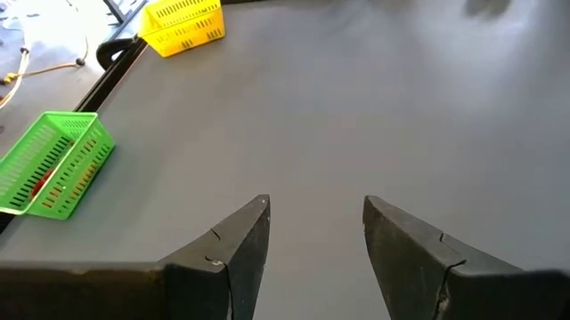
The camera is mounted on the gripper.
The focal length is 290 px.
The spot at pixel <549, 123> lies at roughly 12 inches from the camera.
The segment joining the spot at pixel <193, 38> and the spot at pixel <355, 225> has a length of 18 inches.
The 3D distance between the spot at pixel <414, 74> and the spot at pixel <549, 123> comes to 6 inches.
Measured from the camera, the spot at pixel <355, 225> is 11 inches away.
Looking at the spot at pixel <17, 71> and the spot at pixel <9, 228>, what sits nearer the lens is the spot at pixel <9, 228>.
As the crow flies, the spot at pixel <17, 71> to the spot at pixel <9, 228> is 133 inches.
